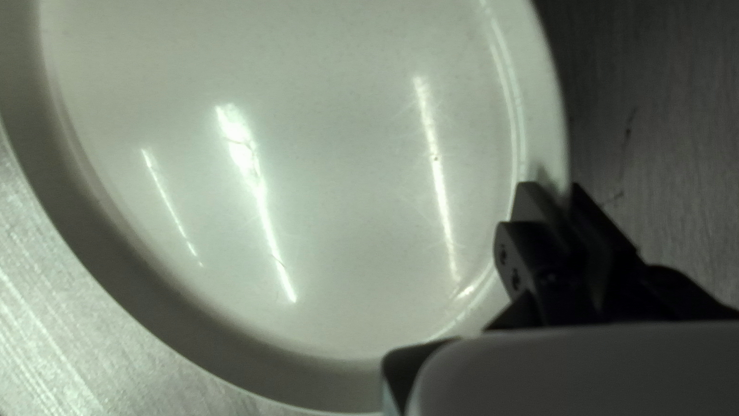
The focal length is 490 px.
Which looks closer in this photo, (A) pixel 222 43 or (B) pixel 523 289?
(B) pixel 523 289

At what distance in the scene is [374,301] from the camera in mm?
232

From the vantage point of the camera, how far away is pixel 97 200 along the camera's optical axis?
249mm

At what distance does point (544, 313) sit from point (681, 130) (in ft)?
0.45

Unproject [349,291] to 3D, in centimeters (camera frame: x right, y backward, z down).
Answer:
(-1.0, -23.4, 4.0)

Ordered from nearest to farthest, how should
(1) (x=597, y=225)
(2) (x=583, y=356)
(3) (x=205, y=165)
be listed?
(2) (x=583, y=356) → (1) (x=597, y=225) → (3) (x=205, y=165)

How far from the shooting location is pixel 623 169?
21.2 cm

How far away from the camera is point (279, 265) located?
0.24 meters

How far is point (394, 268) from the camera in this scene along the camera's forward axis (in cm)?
22.2

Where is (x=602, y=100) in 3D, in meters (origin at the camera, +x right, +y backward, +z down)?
(0.094, -0.201, -0.043)

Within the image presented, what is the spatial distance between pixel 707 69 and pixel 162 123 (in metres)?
0.23

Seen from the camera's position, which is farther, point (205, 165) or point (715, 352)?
point (205, 165)

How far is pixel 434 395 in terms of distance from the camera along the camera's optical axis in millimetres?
76

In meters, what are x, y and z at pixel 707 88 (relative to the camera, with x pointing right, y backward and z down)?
(0.130, -0.194, -0.046)

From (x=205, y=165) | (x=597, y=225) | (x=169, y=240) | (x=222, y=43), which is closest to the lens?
(x=597, y=225)

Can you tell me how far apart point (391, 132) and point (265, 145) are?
0.06m

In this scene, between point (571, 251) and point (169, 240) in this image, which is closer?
point (571, 251)

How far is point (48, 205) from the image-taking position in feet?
0.78

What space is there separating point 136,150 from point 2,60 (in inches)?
2.58

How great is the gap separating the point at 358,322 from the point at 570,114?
133 mm

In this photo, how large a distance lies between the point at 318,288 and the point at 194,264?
69 millimetres

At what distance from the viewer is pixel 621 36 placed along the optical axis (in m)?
0.19

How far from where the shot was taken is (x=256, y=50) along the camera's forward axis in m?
0.20
